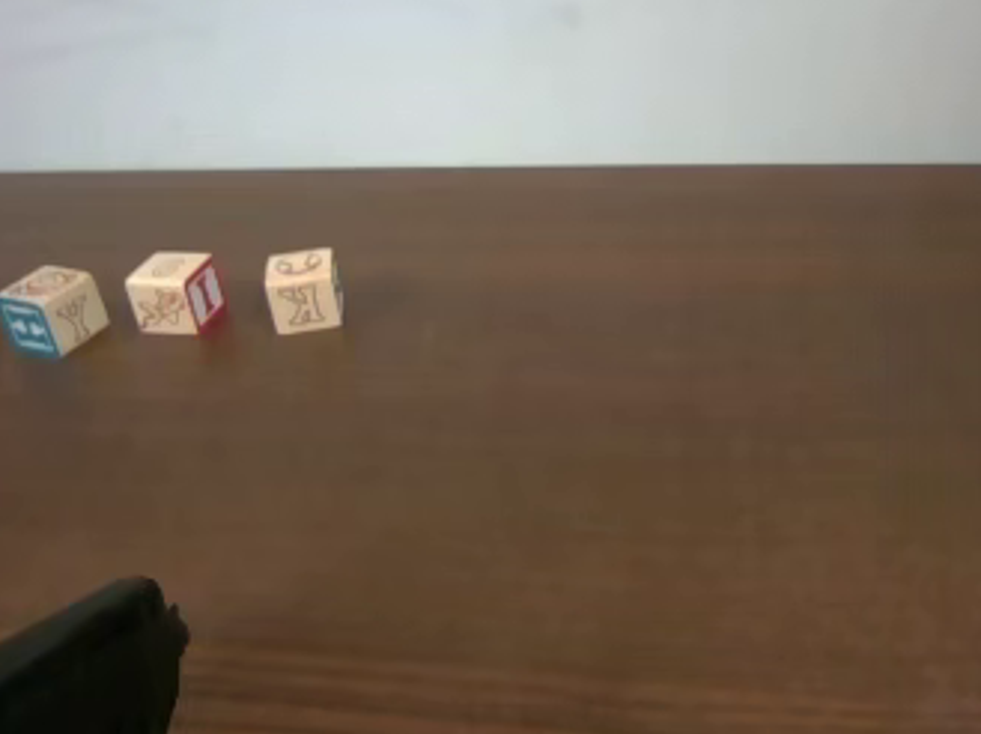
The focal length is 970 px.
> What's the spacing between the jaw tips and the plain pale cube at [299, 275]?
The gap is 396 millimeters.
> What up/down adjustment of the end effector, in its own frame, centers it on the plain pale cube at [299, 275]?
It's 118 millimeters down in the gripper's frame.
